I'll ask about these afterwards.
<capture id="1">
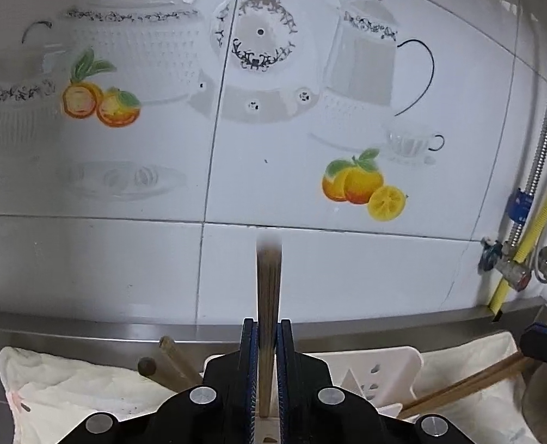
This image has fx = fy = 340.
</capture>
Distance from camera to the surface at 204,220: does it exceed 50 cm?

No

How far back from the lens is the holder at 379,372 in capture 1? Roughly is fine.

About 29 cm

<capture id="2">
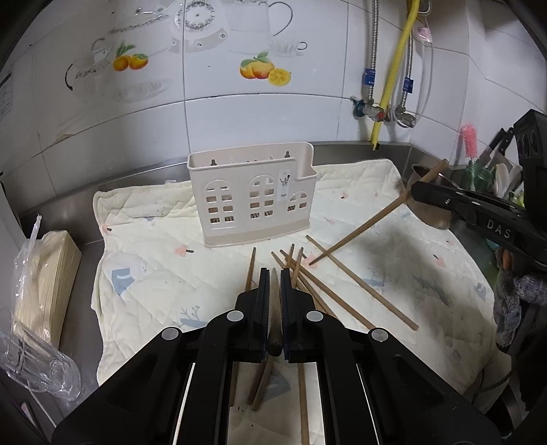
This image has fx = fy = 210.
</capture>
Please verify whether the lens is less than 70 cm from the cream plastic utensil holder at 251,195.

Yes

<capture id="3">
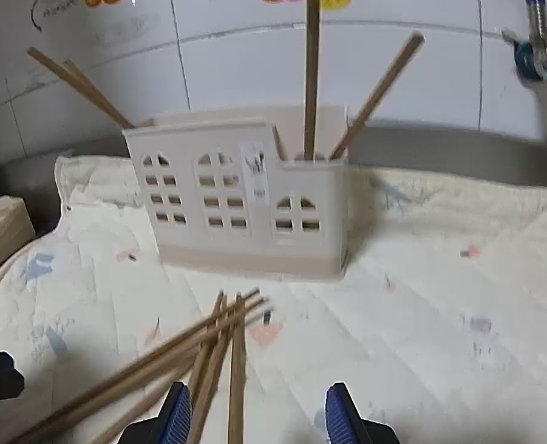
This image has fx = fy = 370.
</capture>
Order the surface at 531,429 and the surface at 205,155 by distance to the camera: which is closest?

The surface at 531,429

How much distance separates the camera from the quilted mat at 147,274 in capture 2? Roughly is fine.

About 28 cm

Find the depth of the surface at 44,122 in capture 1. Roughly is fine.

About 21 cm

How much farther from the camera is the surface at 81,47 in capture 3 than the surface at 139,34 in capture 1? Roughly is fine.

21 cm

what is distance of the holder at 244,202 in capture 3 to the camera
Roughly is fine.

About 31 cm

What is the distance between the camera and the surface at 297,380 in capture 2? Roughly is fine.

About 18 cm

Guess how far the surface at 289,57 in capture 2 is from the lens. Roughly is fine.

About 31 cm

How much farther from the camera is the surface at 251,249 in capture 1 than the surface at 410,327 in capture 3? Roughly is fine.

4 cm

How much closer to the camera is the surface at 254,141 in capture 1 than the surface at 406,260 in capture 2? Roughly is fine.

5 cm

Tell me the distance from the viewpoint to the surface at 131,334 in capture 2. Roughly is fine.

About 20 cm

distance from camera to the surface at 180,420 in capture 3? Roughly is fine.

About 10 cm

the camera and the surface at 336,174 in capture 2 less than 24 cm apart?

No

